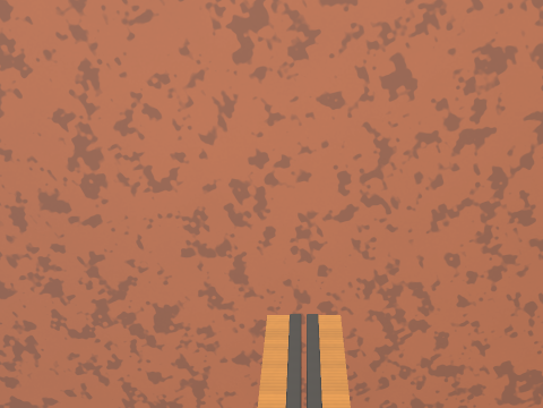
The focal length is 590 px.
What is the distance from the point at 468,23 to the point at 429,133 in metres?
0.03

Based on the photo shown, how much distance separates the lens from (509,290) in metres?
0.18

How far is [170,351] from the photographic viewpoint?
0.19 metres

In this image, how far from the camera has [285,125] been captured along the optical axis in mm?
163

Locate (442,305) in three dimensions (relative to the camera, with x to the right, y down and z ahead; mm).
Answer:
(53, 31, 179)

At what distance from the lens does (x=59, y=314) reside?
18.8 cm

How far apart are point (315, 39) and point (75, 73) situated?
6.5cm

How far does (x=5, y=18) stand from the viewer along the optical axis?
0.517 feet

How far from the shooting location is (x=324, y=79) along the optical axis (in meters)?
0.16

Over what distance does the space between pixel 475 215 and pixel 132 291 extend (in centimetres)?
10.5

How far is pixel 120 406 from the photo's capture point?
0.651ft

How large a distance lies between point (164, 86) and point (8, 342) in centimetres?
9.8

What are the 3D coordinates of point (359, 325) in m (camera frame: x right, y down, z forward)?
(0.027, 0.038, 0.183)

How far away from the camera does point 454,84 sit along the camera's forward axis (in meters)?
0.16

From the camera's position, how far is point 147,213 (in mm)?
174

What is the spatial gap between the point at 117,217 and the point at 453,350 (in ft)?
0.36

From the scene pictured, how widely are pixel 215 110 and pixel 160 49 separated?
21 mm

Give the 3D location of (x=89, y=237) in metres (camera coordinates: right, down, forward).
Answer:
(-0.054, 0.010, 0.178)

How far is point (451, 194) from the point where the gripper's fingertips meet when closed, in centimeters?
9.2
